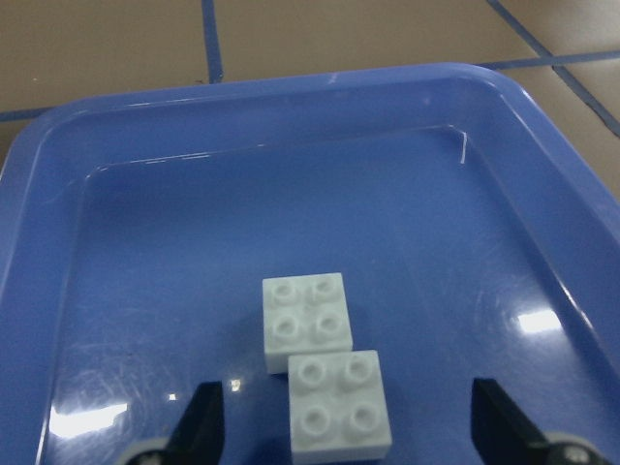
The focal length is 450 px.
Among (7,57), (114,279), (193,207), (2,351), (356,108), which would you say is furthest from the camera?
(7,57)

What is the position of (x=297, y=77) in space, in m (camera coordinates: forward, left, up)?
(0.249, 0.010, 0.084)

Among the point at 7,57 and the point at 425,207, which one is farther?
the point at 7,57

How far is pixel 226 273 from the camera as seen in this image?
0.20 m

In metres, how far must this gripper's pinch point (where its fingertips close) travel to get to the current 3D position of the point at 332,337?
0.02

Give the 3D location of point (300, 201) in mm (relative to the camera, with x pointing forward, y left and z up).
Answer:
(234, 8, 14)

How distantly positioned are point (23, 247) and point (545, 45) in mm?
367

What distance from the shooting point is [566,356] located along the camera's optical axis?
18.0 cm

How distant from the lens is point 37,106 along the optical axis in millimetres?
287

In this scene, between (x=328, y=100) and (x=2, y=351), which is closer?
(x=2, y=351)

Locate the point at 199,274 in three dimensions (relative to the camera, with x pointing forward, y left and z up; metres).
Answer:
(0.204, 0.053, -0.021)

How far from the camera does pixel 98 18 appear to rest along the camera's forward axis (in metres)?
0.36

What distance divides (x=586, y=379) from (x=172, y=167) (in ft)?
0.72

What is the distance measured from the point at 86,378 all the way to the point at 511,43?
35.6 cm

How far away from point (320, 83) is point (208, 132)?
6.7 cm

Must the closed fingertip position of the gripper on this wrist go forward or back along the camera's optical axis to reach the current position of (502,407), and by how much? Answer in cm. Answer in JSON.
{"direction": "back", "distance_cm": 3.2}

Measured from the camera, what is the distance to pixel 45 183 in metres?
0.21

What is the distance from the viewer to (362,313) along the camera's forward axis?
192mm

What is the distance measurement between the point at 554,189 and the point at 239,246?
15.1 centimetres

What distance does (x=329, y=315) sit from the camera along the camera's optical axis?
0.17 meters

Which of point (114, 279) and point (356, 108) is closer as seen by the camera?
point (114, 279)

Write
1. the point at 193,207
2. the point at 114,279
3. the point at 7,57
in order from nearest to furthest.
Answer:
the point at 114,279
the point at 193,207
the point at 7,57

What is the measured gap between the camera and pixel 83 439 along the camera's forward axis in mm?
159

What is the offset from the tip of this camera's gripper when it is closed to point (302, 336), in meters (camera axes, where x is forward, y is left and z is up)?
(0.005, 0.016, 0.021)

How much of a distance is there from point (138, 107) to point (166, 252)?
0.08 metres

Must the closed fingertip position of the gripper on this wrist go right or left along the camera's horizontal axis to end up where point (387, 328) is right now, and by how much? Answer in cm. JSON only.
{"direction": "right", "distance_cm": 1.9}

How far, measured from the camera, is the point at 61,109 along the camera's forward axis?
0.23m
